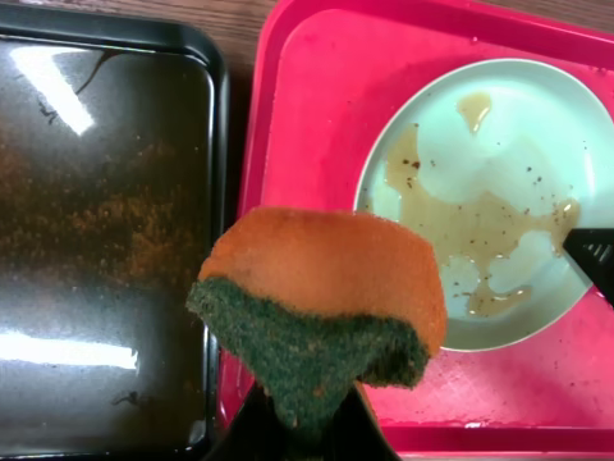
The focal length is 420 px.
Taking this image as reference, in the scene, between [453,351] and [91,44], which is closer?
[91,44]

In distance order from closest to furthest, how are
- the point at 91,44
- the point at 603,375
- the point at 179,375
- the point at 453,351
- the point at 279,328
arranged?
the point at 279,328 < the point at 91,44 < the point at 179,375 < the point at 453,351 < the point at 603,375

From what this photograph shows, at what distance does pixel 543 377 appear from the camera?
0.319m

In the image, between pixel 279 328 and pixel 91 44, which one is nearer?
pixel 279 328

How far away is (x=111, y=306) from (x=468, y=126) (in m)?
0.246

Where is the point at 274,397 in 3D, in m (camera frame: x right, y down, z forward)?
(-0.005, 0.028, 0.070)

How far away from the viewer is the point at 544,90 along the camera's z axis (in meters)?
0.255

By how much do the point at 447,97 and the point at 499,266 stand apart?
0.120 meters

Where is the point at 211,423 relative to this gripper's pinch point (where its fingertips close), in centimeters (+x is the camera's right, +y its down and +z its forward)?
(-6.3, 9.7, 18.4)

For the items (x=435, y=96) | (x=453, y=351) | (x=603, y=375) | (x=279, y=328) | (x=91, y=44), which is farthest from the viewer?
(x=603, y=375)

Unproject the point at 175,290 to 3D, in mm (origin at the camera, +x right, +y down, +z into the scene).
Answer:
(-81, 37, 256)

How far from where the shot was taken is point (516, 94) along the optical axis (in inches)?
10.06

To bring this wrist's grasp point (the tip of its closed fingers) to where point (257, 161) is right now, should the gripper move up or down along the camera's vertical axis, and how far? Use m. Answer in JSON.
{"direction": "up", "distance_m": 0.074}

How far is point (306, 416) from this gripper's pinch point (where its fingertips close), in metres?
0.029

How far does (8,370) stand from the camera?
25.1cm

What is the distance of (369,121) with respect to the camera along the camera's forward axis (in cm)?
25.1

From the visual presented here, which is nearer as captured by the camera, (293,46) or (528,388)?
(293,46)

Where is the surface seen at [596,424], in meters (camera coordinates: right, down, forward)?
(0.239, 0.160, 0.339)

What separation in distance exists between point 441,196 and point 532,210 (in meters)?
0.067

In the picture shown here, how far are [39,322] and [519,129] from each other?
0.320 metres

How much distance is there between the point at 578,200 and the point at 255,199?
0.718 feet

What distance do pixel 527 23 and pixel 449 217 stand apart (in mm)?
122

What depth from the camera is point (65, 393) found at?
10.23 inches

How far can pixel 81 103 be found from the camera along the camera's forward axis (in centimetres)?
22.3

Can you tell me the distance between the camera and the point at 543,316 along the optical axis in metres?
0.288

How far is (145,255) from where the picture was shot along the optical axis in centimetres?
24.8

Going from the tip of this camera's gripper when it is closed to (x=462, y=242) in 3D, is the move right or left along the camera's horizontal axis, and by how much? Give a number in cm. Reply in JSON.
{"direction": "right", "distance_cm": 10.4}
